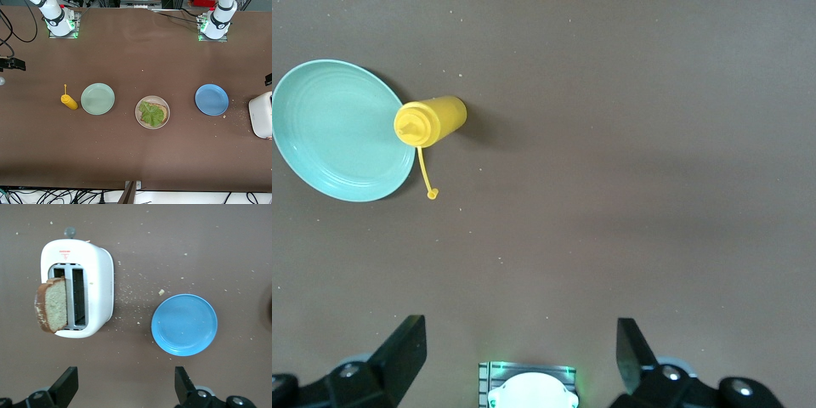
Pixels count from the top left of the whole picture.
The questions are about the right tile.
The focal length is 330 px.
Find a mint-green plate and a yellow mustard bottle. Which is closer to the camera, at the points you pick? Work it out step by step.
Mint-green plate: pixel (332, 127), depth ≈ 47.4 cm
Yellow mustard bottle: pixel (429, 122), depth ≈ 33.8 cm
Depths: 33.8 < 47.4
Answer: yellow mustard bottle
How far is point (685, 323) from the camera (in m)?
0.616
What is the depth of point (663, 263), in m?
0.567
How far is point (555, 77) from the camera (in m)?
0.452
